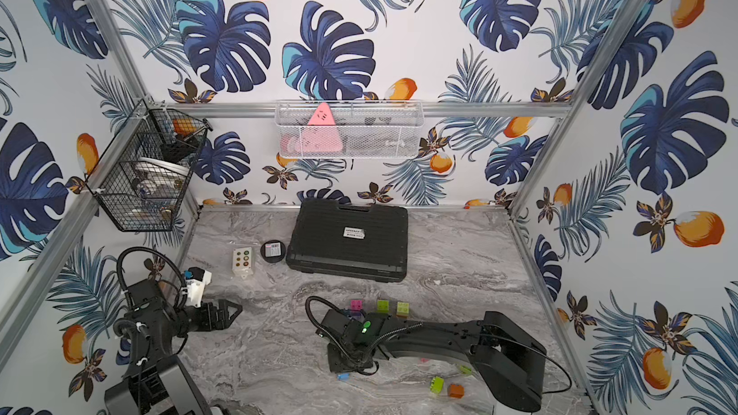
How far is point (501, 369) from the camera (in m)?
0.459
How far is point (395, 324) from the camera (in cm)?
60.2
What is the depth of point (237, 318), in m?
0.809
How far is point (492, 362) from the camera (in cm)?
45.4
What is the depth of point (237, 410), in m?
0.814
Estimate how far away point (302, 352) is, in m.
0.904
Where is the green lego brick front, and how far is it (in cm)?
(437, 385), 82.6 cm
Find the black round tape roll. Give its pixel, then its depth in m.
(273, 252), 1.090 m
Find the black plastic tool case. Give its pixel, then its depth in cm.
(323, 232), 106.9 cm
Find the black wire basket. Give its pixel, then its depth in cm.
(142, 185), 84.7 cm
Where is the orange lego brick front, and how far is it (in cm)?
(455, 390), 83.7 cm
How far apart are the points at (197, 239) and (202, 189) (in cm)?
19.3
